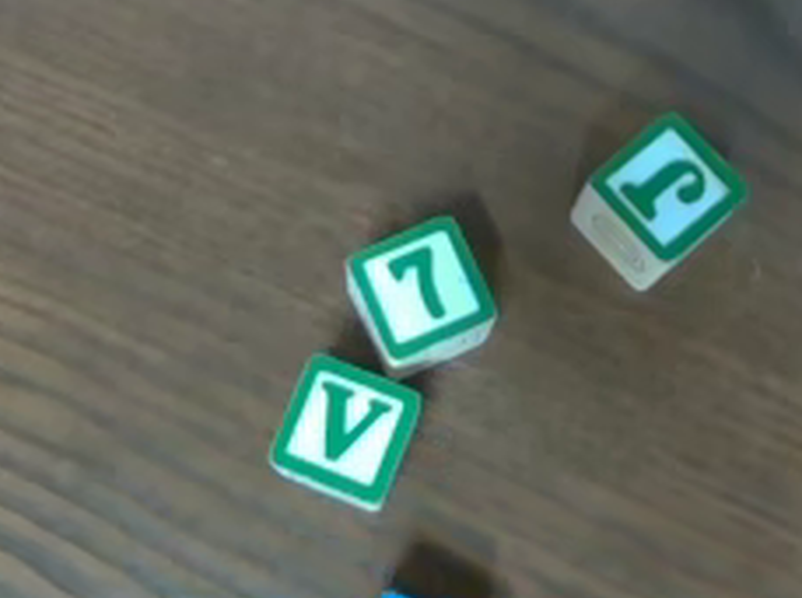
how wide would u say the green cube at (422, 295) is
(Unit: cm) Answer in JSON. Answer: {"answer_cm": 3.1}
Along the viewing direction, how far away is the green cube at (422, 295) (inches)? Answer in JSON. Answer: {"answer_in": 11.2}
